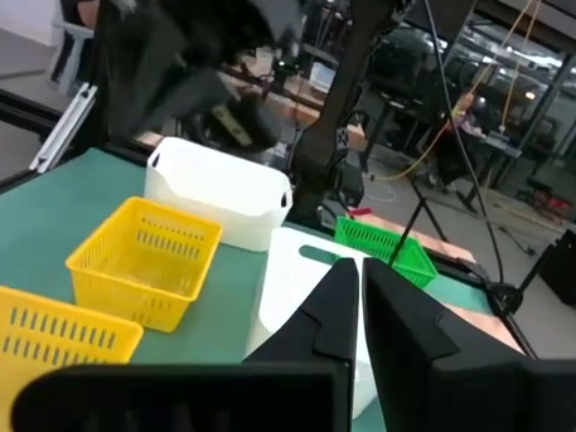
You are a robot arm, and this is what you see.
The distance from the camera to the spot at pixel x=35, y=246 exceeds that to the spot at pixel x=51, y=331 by 5 inches.
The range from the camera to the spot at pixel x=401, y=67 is 148 inches.
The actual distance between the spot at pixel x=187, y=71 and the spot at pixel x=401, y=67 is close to 153 inches.
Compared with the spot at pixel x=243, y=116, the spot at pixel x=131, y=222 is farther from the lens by 6 inches.
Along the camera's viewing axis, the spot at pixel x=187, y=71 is 11 inches out.
